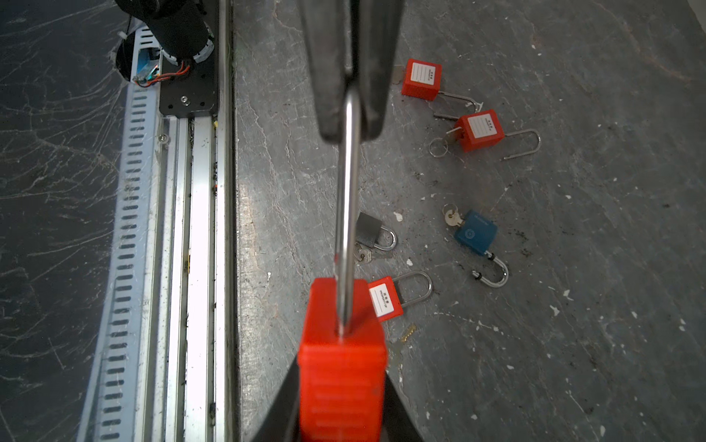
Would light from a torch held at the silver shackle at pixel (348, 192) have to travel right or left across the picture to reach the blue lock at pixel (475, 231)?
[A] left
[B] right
B
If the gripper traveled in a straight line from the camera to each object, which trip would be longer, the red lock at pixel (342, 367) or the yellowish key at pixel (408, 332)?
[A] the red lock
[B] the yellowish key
B
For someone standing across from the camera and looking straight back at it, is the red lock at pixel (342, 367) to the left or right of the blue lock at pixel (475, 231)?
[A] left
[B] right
B
